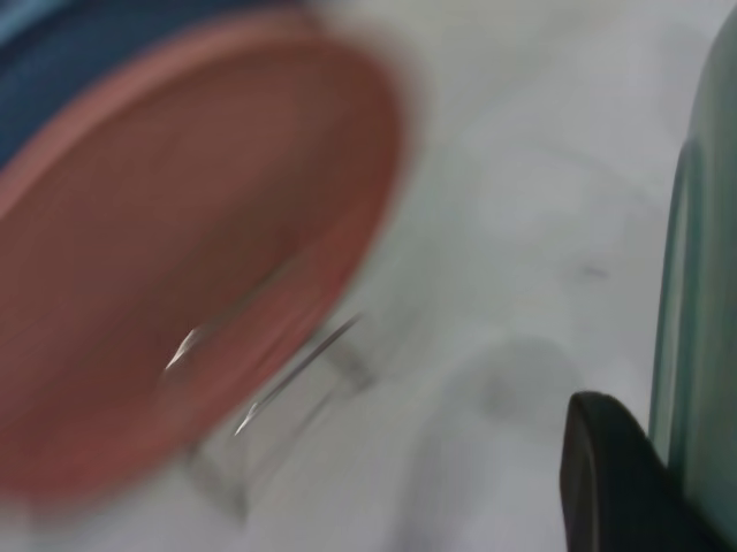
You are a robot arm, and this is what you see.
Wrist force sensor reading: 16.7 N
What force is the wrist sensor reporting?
16.7 N
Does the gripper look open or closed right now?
It's hard to tell from this view.
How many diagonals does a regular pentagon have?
A regular pentagon has five diagonals.
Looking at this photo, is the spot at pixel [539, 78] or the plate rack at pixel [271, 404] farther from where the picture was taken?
the spot at pixel [539, 78]
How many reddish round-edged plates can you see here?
There is one reddish plate.
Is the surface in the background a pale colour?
Yes, it's pale.
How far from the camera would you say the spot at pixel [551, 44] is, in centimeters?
45.7 centimeters
